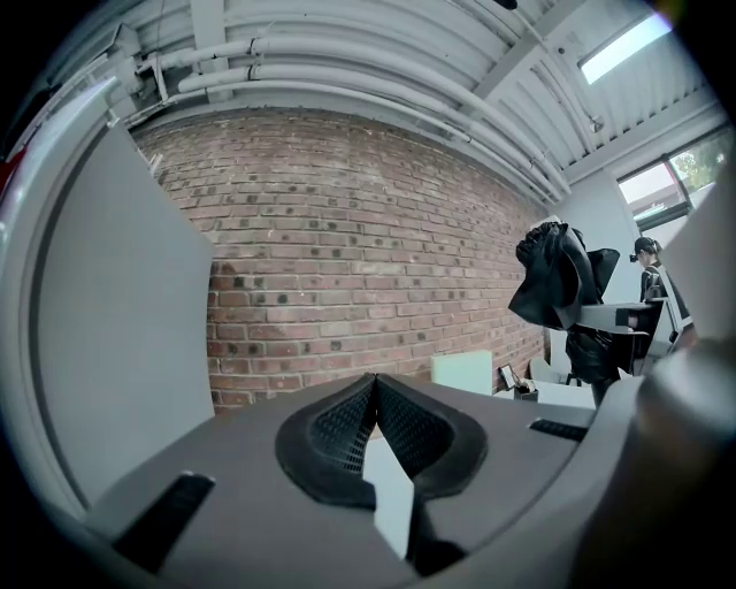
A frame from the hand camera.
How far away does the brick wall @ <344, 229> sit from the point where this was shot?
[A] 0.469 meters
[B] 0.687 meters
-> B
farther from camera: the spot at pixel <435, 234> or the spot at pixel <317, 193>?
[A] the spot at pixel <317, 193>
[B] the spot at pixel <435, 234>
-> B
Can you tell how far the spot at pixel <209, 264> is from the camera?
[A] 0.847 meters
[B] 0.238 meters
[C] 1.599 meters
[D] 0.449 meters
-> D
Find the depth of the spot at pixel <373, 177>.
[A] 0.398 meters
[B] 0.778 meters
-> B
Distance of the spot at pixel <430, 242> from the lens?
[A] 1.667 meters
[B] 0.824 meters
-> B
What's the depth to the spot at pixel <289, 357>?
[A] 0.550 meters
[B] 0.858 meters
[C] 0.226 meters
[D] 0.353 meters
-> A
In this picture, how far from the camera is the spot at pixel <243, 281>?
[A] 0.536 meters
[B] 0.857 meters
-> A
How far apart are the brick wall @ <344, 229> and the spot at pixel <289, 357> in real space, point to point?
[A] 0.333 meters
[B] 0.853 meters
[C] 0.533 meters
[D] 0.208 meters
-> C
